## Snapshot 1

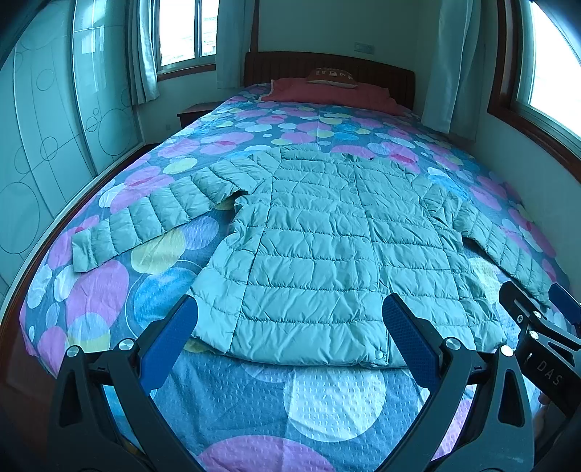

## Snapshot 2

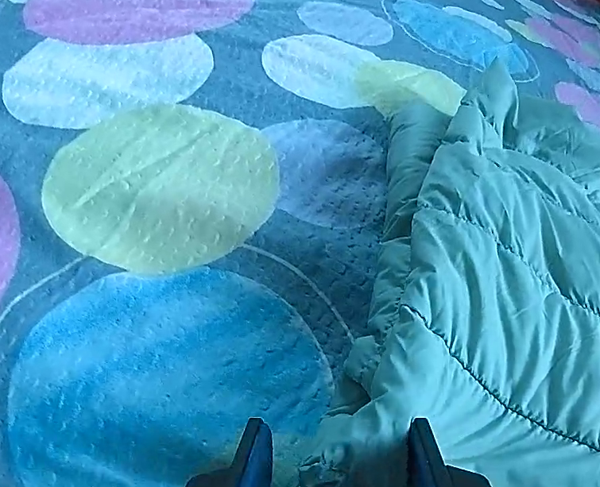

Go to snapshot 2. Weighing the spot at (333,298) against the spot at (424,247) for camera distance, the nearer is the spot at (424,247).
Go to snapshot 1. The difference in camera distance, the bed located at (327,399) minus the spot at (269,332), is -0.045 m.
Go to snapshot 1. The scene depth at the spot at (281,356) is 0.208 m.
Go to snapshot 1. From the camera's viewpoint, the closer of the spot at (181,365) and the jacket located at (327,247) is the spot at (181,365).
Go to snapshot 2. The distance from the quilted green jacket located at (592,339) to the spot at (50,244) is 0.206 m.
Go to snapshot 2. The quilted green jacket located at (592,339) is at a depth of 0.149 m.
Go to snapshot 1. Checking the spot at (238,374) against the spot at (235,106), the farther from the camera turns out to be the spot at (235,106).
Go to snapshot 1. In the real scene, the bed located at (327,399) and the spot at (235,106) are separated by 1.375 m, point to point.
